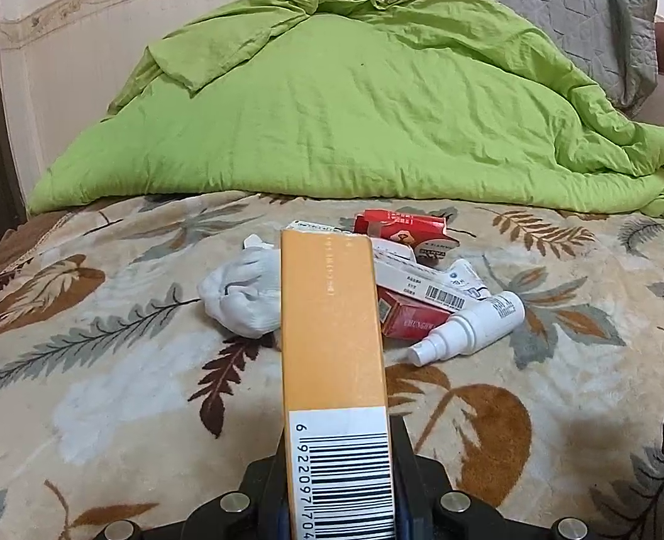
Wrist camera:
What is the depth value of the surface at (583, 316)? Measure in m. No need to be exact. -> 0.28 m
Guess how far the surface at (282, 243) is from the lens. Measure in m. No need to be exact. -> 0.10 m
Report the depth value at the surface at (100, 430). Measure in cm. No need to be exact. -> 18 cm
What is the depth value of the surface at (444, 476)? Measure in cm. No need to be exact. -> 8 cm
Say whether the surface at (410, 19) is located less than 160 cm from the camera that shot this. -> yes
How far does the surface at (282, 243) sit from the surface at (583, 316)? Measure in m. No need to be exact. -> 0.29 m
